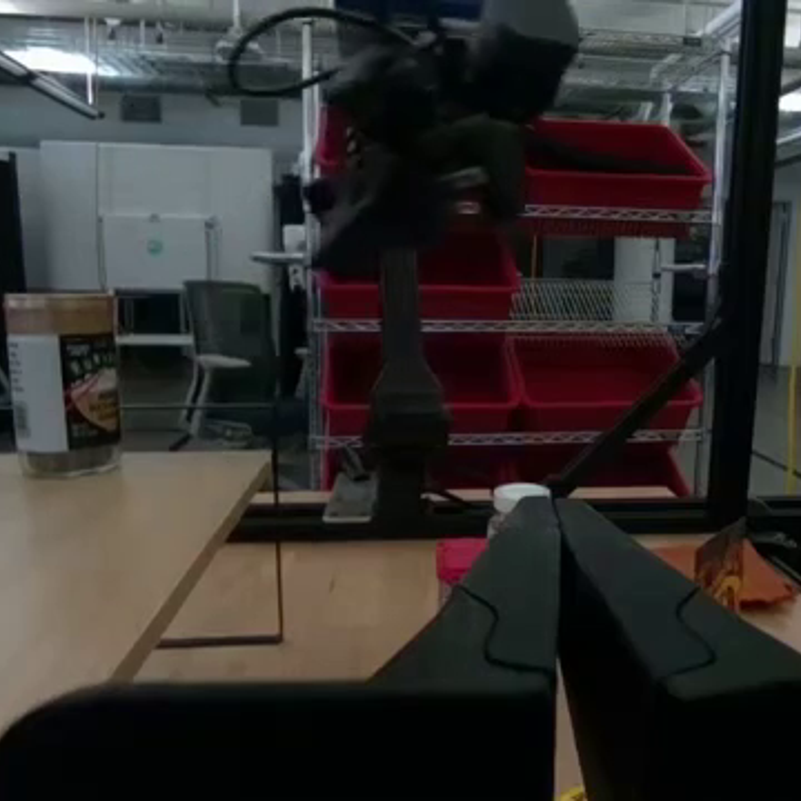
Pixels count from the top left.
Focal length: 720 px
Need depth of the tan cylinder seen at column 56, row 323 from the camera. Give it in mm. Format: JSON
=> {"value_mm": 417}
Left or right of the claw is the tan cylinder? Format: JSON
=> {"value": "left"}
